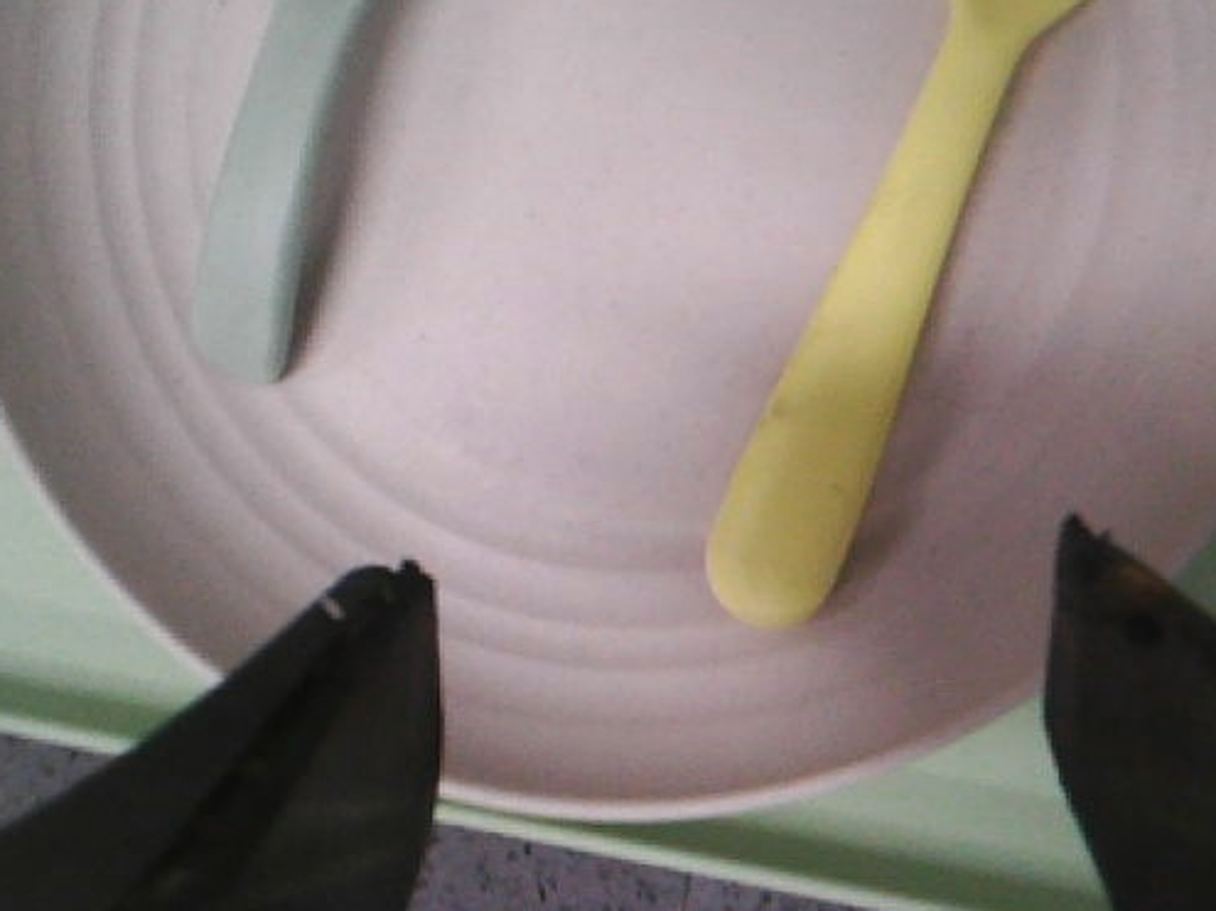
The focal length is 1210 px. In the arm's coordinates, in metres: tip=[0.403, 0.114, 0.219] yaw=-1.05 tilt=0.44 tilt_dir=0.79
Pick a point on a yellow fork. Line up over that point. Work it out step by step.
Yellow fork: pixel (929, 197)
Going straight down, the gripper lands at: (805, 538)
Error right in the image ≈ 0.023 m
Error up in the image ≈ 0.057 m
Image right, in the arm's axes = (cos(yaw), sin(yaw)) = (cos(-1.05), sin(-1.05)) = (0.498, -0.867)
Image up, in the arm's axes = (-sin(yaw), cos(yaw)) = (0.867, 0.498)
Move = error right × image right + error up × image up = 0.023 × (0.498, -0.867) + 0.057 × (0.867, 0.498) = (0.061, 0.008) m
New position = tip + move = (0.403, 0.114) + (0.061, 0.008) = (0.464, 0.122) m
Length of the move = √(0.061² + 0.008²) = 0.062 m
Lined up before moving (within 0.02 m)? 0.062 ≥ 0.02, so no
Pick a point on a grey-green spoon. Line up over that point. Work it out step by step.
Grey-green spoon: pixel (340, 28)
Going straight down, the gripper lands at: (805, 538)
Error right in the image ≈ -0.079 m
Error up in the image ≈ 0.091 m
Image right, in the arm's axes = (cos(yaw), sin(yaw)) = (cos(-1.05), sin(-1.05)) = (0.498, -0.867)
Image up, in the arm's axes = (-sin(yaw), cos(yaw)) = (0.867, 0.498)
Move = error right × image right + error up × image up = -0.079 × (0.498, -0.867) + 0.091 × (0.867, 0.498) = (0.040, 0.114) m
New position = tip + move = (0.403, 0.114) + (0.040, 0.114) = (0.443, 0.228) m
Length of the move = √(0.040² + 0.114²) = 0.121 m
Lined up before moving (within 0.02 m)? 0.121 ≥ 0.02, so no
